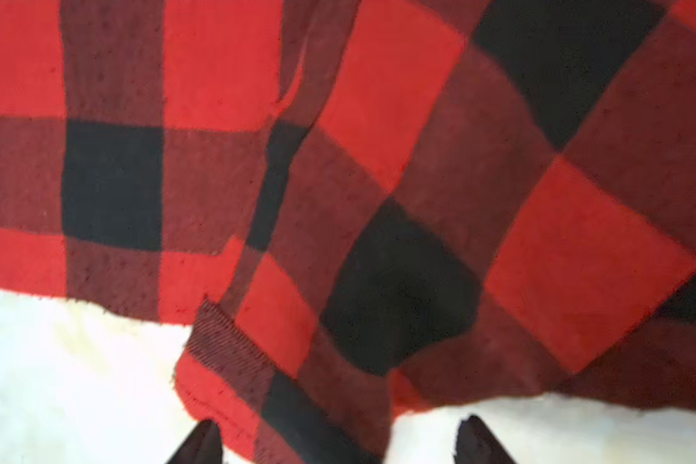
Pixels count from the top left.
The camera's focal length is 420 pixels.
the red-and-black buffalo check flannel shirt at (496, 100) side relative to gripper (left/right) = right
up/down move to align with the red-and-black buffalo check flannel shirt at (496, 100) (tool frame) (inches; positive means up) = 2.4
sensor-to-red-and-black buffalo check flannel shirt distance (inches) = 4.2
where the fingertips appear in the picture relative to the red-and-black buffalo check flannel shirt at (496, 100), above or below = below
